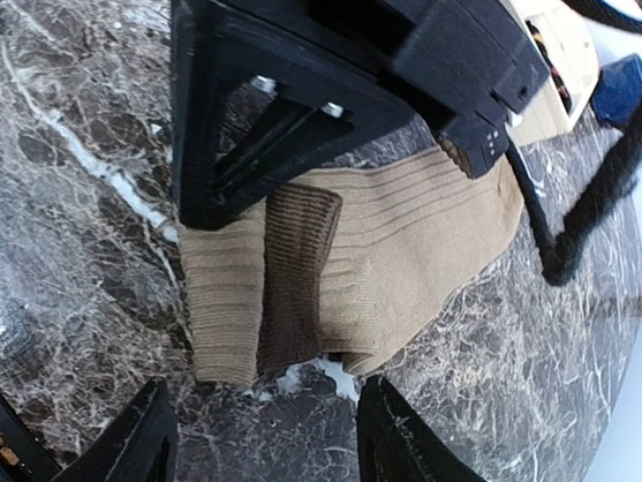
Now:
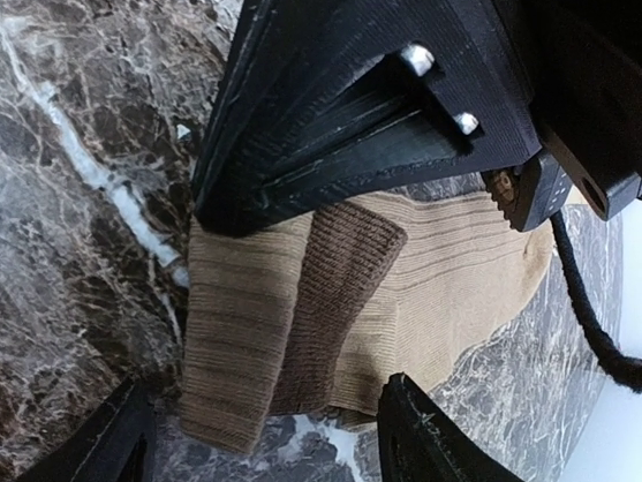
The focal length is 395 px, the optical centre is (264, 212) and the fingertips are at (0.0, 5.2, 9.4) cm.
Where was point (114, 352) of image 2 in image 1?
[125, 297]
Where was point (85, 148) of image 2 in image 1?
[87, 150]
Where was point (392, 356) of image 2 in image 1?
[371, 302]
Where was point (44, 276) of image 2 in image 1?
[68, 243]
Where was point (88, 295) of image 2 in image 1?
[101, 254]
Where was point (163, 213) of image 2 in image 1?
[149, 189]
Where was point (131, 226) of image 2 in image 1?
[127, 200]
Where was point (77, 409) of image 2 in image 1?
[101, 347]
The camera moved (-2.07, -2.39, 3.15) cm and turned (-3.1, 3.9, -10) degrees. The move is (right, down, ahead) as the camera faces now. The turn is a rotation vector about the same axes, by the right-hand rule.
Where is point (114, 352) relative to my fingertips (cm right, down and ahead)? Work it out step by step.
Same point in image 1: (125, 297)
Lens distortion: too large to triangulate
Depth by eye ~ 9.4 cm
Right of the camera ~ -3.9 cm
Down from the camera ~ 3.7 cm
From the fingertips = (right, down, depth) - fingertips = (-3.9, 3.7, 9.4) - (0.0, 5.2, 9.4) = (-3.9, -1.5, 0.0) cm
Between the fingers? maybe
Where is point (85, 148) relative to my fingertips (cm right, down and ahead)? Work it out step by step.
Same point in image 1: (87, 150)
Lens distortion: too large to triangulate
Depth by eye ~ 9.2 cm
Right of the camera ~ -4.5 cm
Down from the camera ~ -1.6 cm
From the fingertips = (right, down, depth) - fingertips = (-4.5, -1.6, 9.2) - (0.0, 5.2, 9.4) = (-4.5, -6.8, -0.2) cm
Between the fingers? no
